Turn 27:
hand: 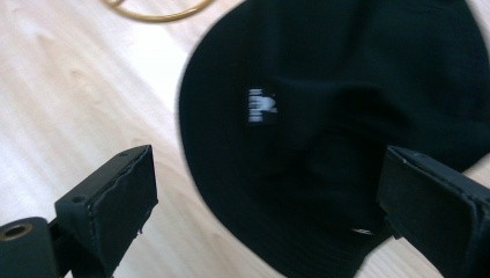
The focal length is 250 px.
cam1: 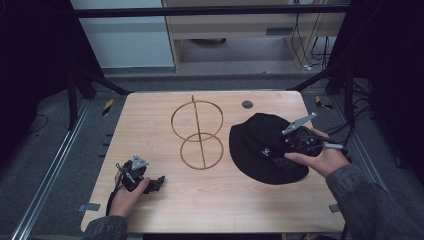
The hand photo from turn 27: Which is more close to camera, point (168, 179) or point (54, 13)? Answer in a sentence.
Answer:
Point (168, 179) is nearer the lens.
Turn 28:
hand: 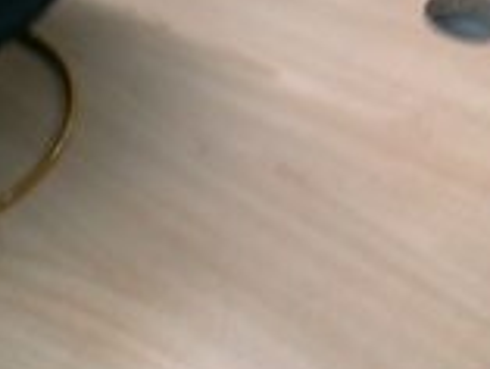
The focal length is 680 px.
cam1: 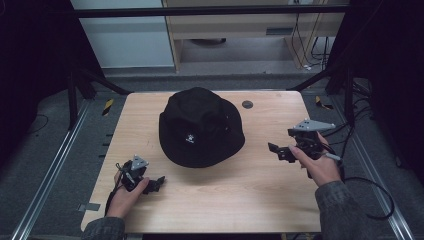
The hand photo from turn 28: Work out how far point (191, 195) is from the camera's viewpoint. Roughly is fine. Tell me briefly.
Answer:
About 305 millimeters from the camera.
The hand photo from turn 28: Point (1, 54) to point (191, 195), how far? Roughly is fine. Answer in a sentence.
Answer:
That's roughly 149 millimeters.
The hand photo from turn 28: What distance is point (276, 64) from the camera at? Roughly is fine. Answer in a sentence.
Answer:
Its depth is about 363 millimeters.
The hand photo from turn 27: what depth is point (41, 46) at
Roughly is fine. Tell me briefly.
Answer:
Looks like 257 millimeters.
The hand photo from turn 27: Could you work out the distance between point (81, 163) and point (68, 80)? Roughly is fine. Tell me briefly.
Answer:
Around 87 millimeters.
